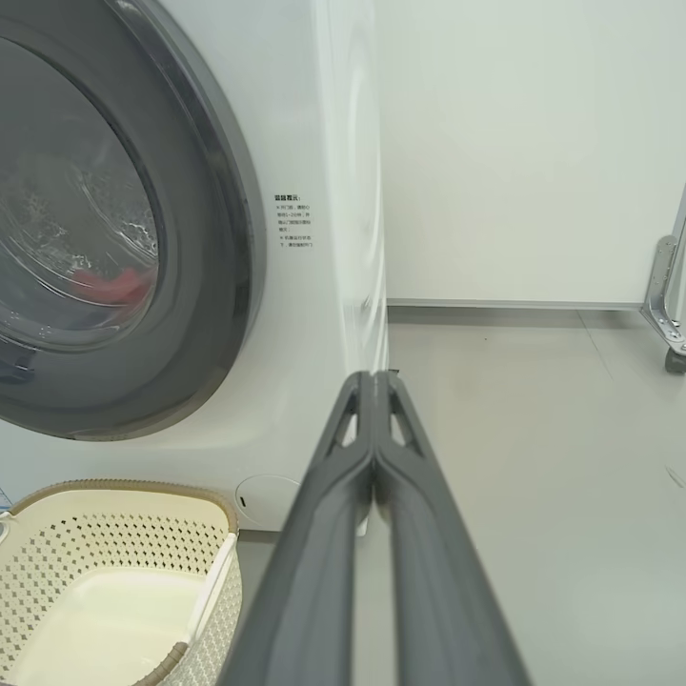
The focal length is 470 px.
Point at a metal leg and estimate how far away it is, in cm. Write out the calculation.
Position in the image: (678, 360)
Opposite edges: (655, 253), (676, 373)
Apparent span = sqrt((676 - 655)**2 + (373 - 253)**2) = 122 px
Actual span ~ 24.0 cm
Distance = focal length * actual span / apparent span = 470 * 24.0 / 122 = 92.5 cm
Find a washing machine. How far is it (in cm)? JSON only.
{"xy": [76, 170], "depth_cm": 42.3}
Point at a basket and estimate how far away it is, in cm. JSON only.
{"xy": [93, 603], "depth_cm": 55.4}
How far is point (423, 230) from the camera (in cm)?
93.7
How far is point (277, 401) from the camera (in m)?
0.484
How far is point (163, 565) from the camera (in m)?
0.581
